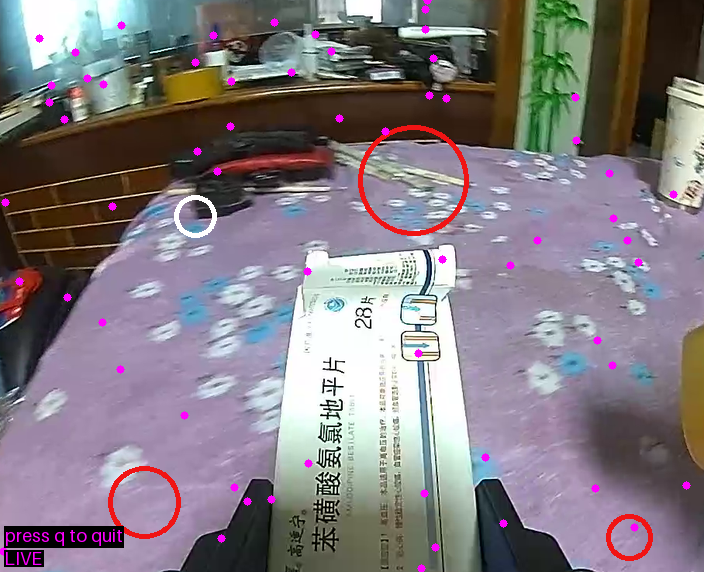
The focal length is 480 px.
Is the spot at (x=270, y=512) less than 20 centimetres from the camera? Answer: yes
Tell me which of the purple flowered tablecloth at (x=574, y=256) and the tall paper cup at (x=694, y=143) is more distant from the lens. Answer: the tall paper cup
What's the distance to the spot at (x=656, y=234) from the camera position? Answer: 47.3 centimetres
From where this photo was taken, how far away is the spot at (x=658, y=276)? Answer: 39.3 centimetres
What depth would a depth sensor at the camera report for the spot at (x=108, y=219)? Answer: 89.8 centimetres
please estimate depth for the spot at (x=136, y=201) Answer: 87.2 centimetres
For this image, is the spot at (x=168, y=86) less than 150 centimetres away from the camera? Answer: yes
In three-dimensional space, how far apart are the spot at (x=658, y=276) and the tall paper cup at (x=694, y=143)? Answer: 27.5 centimetres
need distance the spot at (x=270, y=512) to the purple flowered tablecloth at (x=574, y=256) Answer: 39.9 centimetres
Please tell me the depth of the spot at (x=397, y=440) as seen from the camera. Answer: 11.9 centimetres
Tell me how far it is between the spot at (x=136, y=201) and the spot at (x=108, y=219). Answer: 8.7 centimetres
